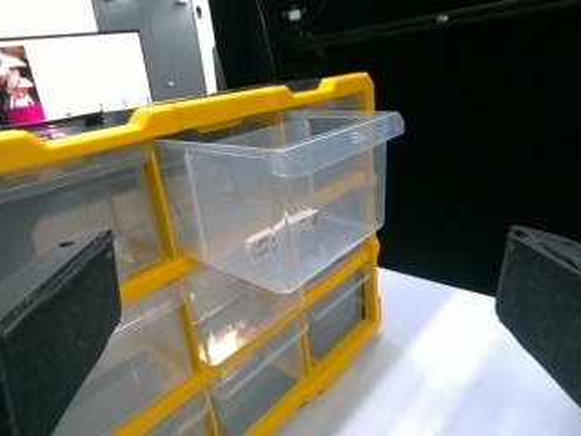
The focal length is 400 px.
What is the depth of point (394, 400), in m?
0.399
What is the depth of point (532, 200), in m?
1.133
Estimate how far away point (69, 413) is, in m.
0.234
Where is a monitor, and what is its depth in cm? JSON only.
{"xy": [59, 77], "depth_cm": 151.2}
